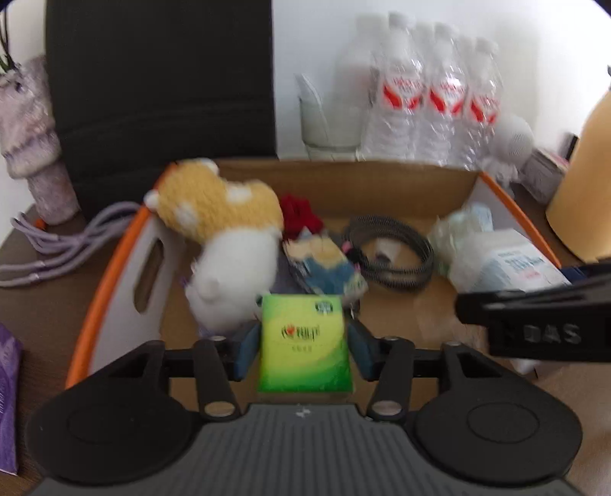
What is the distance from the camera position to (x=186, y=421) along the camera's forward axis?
0.170 feet

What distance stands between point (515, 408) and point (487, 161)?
0.426 metres

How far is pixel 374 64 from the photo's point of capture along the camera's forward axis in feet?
0.909

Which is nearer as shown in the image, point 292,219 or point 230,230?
point 230,230

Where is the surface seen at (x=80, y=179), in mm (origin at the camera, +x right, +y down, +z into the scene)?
(-265, -89, 251)

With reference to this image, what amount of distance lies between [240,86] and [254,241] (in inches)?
5.56

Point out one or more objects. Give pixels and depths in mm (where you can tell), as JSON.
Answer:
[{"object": "plush toy", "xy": [218, 225], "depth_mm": 188}, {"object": "green tissue pack", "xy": [304, 343], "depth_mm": 132}, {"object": "coiled cable", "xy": [390, 248]}]

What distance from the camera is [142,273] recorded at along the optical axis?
0.184 meters

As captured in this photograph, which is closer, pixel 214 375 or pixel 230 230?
pixel 214 375

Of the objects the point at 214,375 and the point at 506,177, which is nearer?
the point at 214,375

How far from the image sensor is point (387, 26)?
0.836 feet

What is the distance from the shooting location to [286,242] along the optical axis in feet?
0.759

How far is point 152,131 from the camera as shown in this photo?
23.3cm

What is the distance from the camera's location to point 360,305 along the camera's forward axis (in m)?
0.223

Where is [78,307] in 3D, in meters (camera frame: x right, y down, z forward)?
(-0.216, 0.049, 0.205)

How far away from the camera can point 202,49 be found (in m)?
0.185

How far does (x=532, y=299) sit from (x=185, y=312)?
22.9 centimetres
